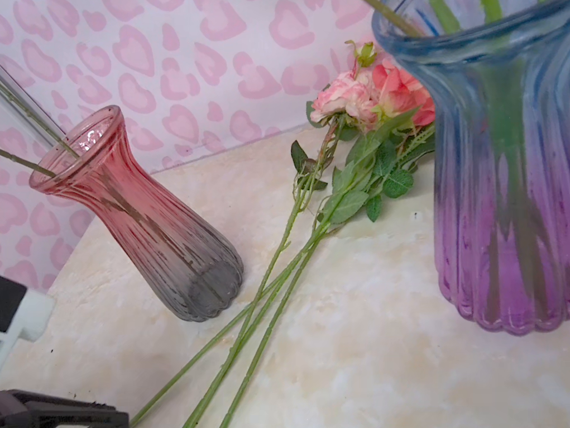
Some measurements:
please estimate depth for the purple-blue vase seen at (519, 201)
Approximately 20.9 cm.
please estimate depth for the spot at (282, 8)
Approximately 54.2 cm.
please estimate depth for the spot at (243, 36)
Approximately 58.0 cm.
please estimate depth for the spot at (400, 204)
Approximately 41.1 cm.
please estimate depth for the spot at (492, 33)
Approximately 14.3 cm.
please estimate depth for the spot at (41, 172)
Approximately 32.0 cm.
